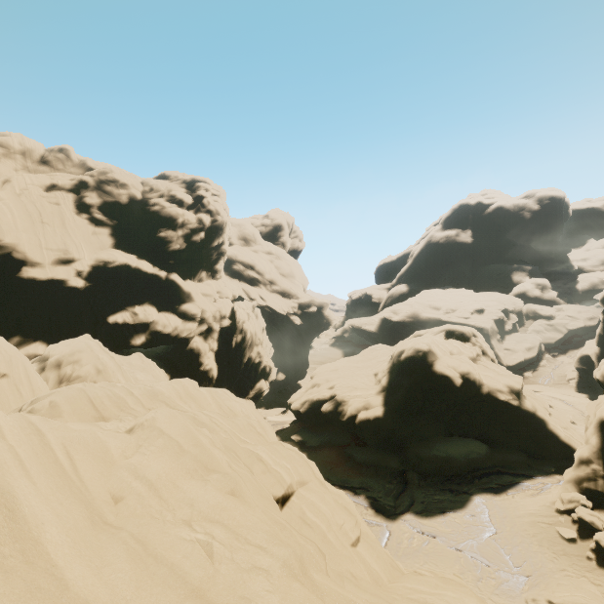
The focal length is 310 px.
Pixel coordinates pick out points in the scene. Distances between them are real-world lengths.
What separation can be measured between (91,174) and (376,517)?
50.6 meters

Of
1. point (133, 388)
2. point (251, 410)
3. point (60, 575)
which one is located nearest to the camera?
point (60, 575)

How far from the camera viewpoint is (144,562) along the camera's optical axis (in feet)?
14.0

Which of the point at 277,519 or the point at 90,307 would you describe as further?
the point at 90,307

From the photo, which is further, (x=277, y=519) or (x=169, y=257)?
(x=169, y=257)

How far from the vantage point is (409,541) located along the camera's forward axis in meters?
20.2

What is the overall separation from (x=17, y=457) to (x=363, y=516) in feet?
81.0

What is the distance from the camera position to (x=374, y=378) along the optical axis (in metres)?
36.0

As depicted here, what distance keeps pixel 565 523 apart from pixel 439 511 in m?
7.34

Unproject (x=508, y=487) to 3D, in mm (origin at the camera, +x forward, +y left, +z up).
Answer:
(24653, -16396, -14721)

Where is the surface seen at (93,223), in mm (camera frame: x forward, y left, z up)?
(39122, 26166, 9740)

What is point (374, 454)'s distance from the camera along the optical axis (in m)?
29.4

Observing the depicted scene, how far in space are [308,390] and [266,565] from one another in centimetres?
3642

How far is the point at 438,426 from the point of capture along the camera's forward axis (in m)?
30.4

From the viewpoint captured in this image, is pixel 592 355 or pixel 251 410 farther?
pixel 592 355

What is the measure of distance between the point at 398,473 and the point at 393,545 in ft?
26.0

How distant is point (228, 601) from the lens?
3.98m

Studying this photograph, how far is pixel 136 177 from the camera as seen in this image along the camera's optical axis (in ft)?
151

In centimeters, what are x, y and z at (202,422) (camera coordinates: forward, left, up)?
(1192, 382, -462)

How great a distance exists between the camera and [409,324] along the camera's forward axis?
6987 cm

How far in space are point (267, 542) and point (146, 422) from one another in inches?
169

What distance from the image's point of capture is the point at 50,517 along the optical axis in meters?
3.80

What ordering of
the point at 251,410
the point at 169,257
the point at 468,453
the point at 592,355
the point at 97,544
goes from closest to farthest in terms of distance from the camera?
the point at 97,544
the point at 251,410
the point at 468,453
the point at 169,257
the point at 592,355
